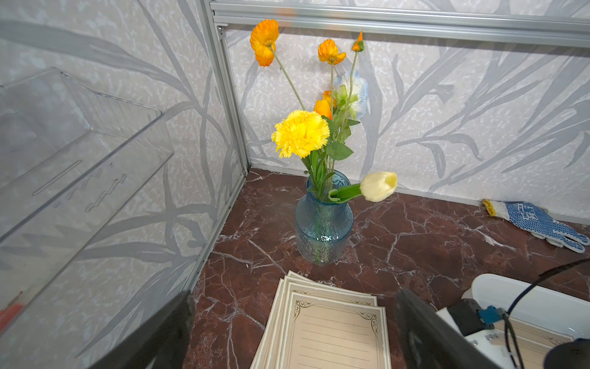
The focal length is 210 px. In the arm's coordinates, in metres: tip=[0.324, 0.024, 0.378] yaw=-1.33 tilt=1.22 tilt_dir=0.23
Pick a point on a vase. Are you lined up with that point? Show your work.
Vase: pixel (324, 220)
Going straight down, the gripper lands at: (291, 366)
Error right in the image ≈ 0.061 m
Error up in the image ≈ 0.187 m
Image right, in the arm's axes = (cos(yaw), sin(yaw)) = (cos(-1.33), sin(-1.33)) = (0.238, -0.971)
Image up, in the arm's axes = (-sin(yaw), cos(yaw)) = (0.971, 0.238)
Move = error right · image right + error up · image up = 0.061 · (0.238, -0.971) + 0.187 · (0.971, 0.238) = (0.196, -0.015) m
Goal = tip + move = (0.324, 0.024) + (0.196, -0.015) = (0.520, 0.009) m
Length of the move = √(0.196² + (-0.015)²) = 0.197 m
Lined up (within 0.02 m)? 0.197 ≥ 0.02, so no
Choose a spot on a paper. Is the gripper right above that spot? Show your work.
Paper: pixel (335, 333)
Going straight down, the gripper lands at: (291, 366)
Error right in the image ≈ 0.083 m
Error up in the image ≈ 0.044 m
Image right, in the arm's axes = (cos(yaw), sin(yaw)) = (cos(-1.33), sin(-1.33)) = (0.238, -0.971)
Image up, in the arm's axes = (-sin(yaw), cos(yaw)) = (0.971, 0.238)
Move = error right · image right + error up · image up = 0.083 · (0.238, -0.971) + 0.044 · (0.971, 0.238) = (0.062, -0.070) m
Goal = tip + move = (0.324, 0.024) + (0.062, -0.070) = (0.386, -0.046) m
Length of the move = √(0.062² + (-0.070)²) = 0.094 m
Lined up (within 0.02 m)? 0.094 ≥ 0.02, so no
